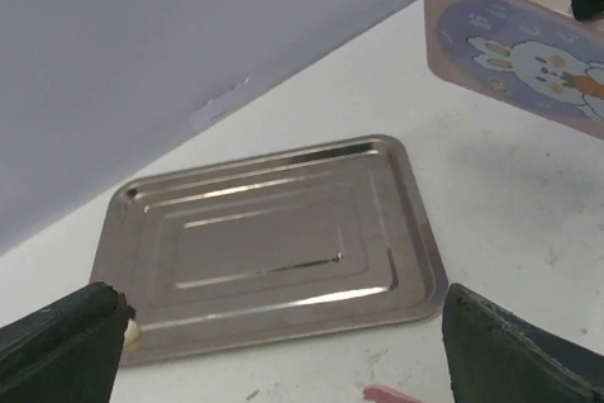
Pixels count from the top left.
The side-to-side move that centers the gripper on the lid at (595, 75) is 7.8 inches to the right.
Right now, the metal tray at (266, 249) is 16.3 inches from the gripper tips.
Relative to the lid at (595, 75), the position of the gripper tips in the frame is lower.
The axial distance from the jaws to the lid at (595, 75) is 8.8 inches.
